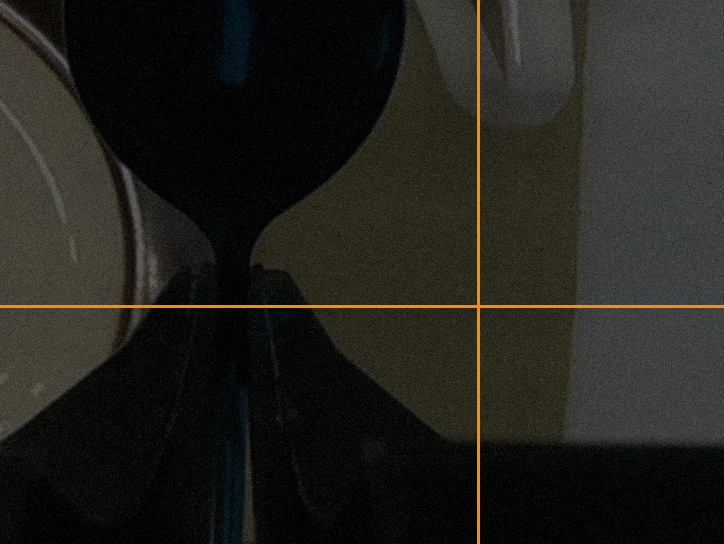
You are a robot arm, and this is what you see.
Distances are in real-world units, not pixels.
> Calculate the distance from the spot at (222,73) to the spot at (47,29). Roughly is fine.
16 centimeters
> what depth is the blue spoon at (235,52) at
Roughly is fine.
12 centimeters
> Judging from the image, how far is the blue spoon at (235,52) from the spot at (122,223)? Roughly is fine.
17 centimeters
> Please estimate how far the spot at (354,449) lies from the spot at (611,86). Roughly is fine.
27 centimeters
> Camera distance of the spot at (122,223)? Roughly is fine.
28 centimeters
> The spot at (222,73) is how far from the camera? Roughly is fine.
12 centimeters
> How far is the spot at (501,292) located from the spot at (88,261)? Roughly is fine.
13 centimeters
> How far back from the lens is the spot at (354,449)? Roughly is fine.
8 centimeters
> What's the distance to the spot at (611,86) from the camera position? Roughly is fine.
33 centimeters
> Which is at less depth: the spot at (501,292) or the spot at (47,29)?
The spot at (47,29)
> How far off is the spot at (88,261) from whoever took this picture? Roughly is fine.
29 centimeters
